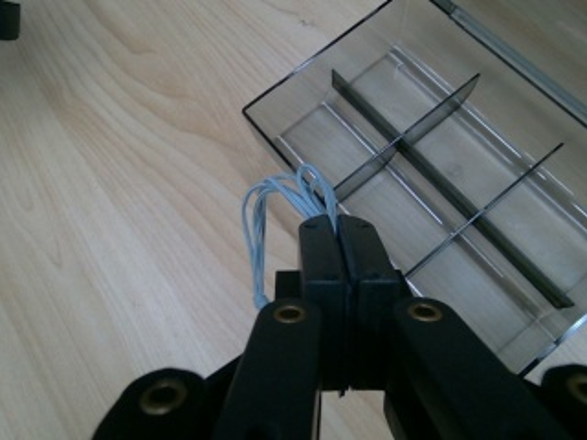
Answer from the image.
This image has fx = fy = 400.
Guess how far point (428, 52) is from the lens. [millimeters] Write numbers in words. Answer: two hundred fifty-eight millimetres
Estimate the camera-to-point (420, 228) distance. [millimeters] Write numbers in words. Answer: two hundred twenty-nine millimetres
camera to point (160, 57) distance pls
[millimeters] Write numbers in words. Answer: two hundred ninety-two millimetres
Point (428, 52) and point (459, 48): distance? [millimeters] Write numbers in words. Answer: twenty millimetres
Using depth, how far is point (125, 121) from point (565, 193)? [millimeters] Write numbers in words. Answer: two hundred eighty-three millimetres
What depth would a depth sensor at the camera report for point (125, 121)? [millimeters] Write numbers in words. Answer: two hundred eighty millimetres
